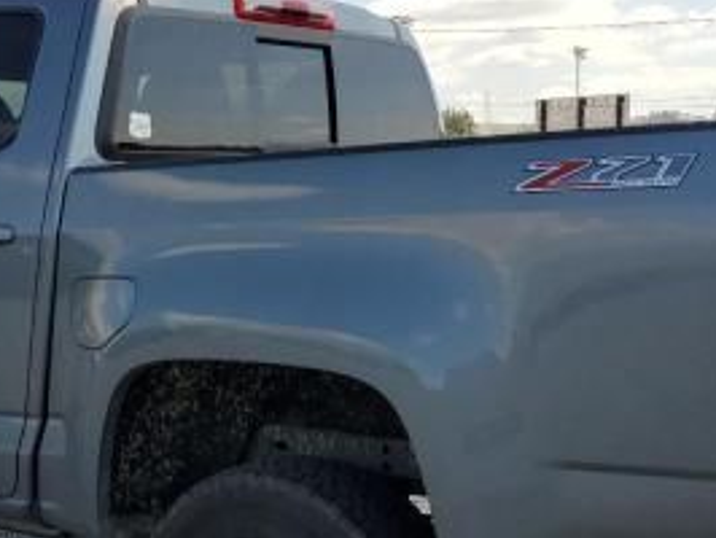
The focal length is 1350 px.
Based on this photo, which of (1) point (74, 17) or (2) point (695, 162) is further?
(1) point (74, 17)

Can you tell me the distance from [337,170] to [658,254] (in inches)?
29.4

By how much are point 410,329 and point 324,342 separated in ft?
0.70

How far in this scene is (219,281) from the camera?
3.00 meters

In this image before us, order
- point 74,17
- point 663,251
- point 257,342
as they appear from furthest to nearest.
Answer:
1. point 74,17
2. point 257,342
3. point 663,251

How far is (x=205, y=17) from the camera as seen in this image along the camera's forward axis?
12.8 feet

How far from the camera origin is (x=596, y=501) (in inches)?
99.4

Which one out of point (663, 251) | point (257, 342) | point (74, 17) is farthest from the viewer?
point (74, 17)

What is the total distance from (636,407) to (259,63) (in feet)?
6.66

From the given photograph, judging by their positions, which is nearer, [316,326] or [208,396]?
[316,326]

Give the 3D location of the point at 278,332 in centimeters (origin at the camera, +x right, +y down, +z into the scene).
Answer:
(-17, 14, 288)

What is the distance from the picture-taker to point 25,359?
3410 millimetres

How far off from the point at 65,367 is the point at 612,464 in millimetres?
1450

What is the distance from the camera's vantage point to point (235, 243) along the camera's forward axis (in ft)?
9.82

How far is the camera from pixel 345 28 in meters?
4.49

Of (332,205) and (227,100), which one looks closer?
(332,205)

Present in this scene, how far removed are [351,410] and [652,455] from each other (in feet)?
2.94

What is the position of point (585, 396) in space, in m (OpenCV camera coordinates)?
(0.41, 0.24, 2.50)

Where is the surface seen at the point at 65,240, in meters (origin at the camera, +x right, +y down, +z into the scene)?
(-0.73, -0.07, 3.34)

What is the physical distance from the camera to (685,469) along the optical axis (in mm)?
2440

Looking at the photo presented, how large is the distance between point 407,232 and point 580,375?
0.46 m

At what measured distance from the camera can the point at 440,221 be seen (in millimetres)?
2677

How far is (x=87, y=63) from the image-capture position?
139 inches
